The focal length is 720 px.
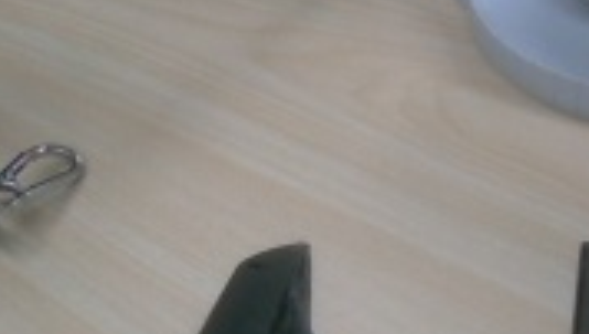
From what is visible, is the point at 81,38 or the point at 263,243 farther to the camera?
the point at 81,38

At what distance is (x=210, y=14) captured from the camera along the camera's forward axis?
0.357 m

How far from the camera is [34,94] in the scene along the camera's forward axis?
0.347 meters

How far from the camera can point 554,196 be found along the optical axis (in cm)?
22.9

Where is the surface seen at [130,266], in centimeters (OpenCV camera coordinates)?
(-5.6, 3.5, 25.7)

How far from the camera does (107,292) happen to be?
0.824 feet

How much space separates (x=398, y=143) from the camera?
0.265 m

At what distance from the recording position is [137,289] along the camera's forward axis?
249 mm

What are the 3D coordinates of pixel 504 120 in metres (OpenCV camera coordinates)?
(0.077, -0.017, 0.259)

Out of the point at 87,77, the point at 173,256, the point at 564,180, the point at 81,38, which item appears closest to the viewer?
the point at 564,180

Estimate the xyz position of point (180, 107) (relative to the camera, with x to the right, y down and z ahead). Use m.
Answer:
(-0.047, -0.024, 0.314)

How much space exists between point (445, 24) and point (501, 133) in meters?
0.071

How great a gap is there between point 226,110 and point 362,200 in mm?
81

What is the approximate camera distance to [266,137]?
286mm

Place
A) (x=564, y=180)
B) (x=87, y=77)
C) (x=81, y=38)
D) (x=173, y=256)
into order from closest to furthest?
(x=564, y=180)
(x=173, y=256)
(x=87, y=77)
(x=81, y=38)

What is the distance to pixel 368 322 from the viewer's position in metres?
0.214

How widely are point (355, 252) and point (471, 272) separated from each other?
0.128 feet

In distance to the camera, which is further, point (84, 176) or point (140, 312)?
point (84, 176)

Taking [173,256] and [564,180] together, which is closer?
[564,180]

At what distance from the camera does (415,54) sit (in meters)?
0.299

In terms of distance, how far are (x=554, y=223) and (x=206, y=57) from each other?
0.177 metres

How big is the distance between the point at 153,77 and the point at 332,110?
0.297ft

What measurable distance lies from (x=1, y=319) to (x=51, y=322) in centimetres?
2.0
